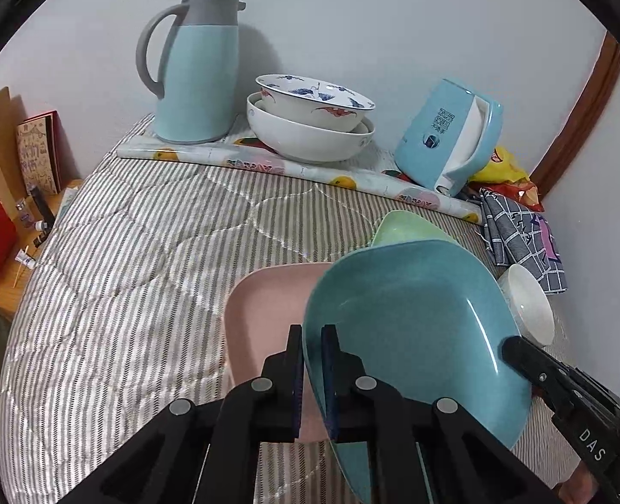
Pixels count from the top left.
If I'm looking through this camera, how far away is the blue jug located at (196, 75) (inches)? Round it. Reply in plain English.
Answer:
Relative to the camera, the blue jug located at (196, 75) sits at a depth of 11 in.
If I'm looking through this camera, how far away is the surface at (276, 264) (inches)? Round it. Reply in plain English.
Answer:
Relative to the camera, the surface at (276, 264) sits at a depth of 10 in.
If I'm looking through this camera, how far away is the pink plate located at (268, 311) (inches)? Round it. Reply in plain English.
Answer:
Relative to the camera, the pink plate located at (268, 311) sits at a depth of 9 in.
